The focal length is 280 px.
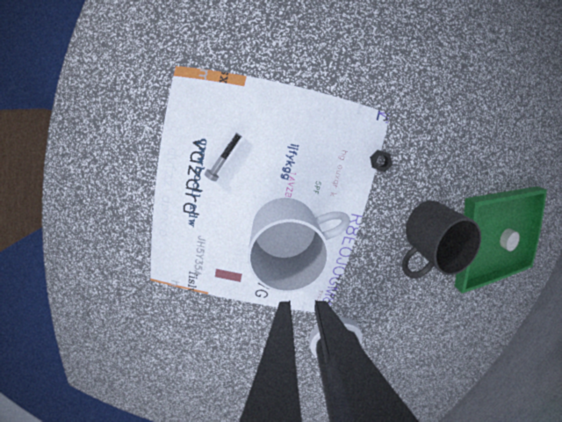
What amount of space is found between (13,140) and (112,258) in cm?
118.5

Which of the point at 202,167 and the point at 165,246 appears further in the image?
the point at 165,246

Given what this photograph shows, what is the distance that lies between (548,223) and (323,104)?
556 mm

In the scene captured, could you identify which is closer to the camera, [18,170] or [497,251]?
[497,251]

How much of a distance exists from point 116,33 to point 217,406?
716mm

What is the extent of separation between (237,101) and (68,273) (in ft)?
1.363

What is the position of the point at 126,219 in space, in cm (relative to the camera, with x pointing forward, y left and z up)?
(36.1, 22.7, -1.2)

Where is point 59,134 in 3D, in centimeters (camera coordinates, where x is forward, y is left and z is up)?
(31.6, 34.0, 11.6)

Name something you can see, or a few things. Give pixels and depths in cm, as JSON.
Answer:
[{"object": "cap", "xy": [509, 239], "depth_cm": 37.5}, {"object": "tray", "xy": [493, 229], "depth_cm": 38.9}, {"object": "bolt", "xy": [222, 158], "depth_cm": 32.8}, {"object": "nut", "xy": [386, 160], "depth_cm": 34.4}, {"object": "mug", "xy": [291, 244], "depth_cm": 37.7}]

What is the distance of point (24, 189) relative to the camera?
3.339 ft

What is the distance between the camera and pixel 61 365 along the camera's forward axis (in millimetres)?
1649

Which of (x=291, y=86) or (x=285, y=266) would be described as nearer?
(x=291, y=86)

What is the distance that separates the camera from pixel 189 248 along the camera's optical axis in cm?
37.7

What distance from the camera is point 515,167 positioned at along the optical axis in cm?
36.0

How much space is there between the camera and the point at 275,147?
341mm

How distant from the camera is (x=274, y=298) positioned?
0.407 metres

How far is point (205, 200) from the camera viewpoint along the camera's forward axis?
0.357 m

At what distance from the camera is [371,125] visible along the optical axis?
337 mm
